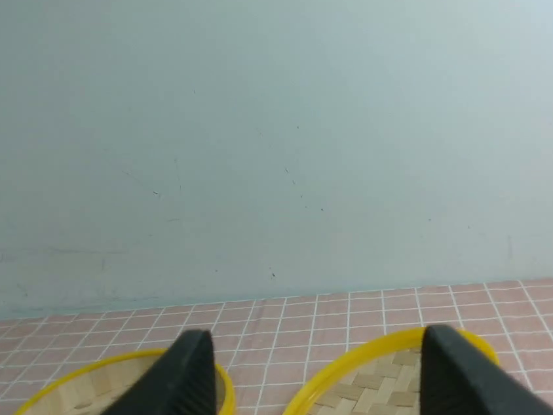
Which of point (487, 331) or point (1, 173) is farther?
point (1, 173)

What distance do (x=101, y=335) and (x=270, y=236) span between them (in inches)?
11.51

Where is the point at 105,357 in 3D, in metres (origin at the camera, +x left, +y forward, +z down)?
(0.236, 0.824, 0.207)

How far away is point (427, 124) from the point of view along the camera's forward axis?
30.46 inches

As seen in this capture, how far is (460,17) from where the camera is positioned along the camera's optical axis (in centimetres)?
72.2

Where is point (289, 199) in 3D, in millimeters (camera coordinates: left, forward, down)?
(-19, 841, -11)

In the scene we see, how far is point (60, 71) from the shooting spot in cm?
83.1

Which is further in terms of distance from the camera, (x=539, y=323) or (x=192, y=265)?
(x=192, y=265)

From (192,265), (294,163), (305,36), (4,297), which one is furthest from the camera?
(4,297)

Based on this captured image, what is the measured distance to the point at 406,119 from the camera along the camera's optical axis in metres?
0.78

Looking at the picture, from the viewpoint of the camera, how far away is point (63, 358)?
2.759ft

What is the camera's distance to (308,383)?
61.7 centimetres

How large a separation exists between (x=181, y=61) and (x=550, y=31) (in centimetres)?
46.3

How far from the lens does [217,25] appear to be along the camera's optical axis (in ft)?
2.54

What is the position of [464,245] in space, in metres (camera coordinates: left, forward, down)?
(-0.263, 0.823, 0.053)

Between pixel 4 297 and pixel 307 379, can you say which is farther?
pixel 4 297

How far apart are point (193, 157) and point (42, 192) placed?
0.809 ft

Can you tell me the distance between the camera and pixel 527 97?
2.438 ft

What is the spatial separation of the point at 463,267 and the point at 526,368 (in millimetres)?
218

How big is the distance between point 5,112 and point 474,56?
2.128 ft

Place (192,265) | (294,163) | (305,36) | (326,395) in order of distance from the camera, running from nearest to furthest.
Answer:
(326,395)
(305,36)
(294,163)
(192,265)

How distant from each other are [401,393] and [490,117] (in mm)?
381

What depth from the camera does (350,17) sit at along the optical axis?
2.437 feet
